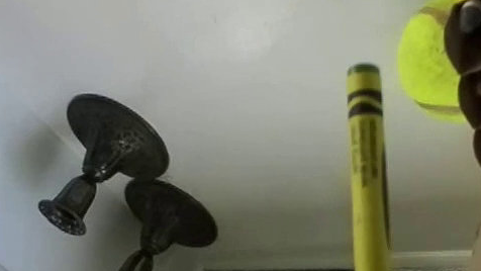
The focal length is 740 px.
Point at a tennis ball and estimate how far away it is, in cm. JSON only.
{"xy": [429, 60], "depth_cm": 34.1}
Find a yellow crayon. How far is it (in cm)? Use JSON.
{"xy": [370, 192], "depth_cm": 17.3}
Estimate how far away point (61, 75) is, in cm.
56.8
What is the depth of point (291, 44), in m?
0.446
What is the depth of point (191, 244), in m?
0.683
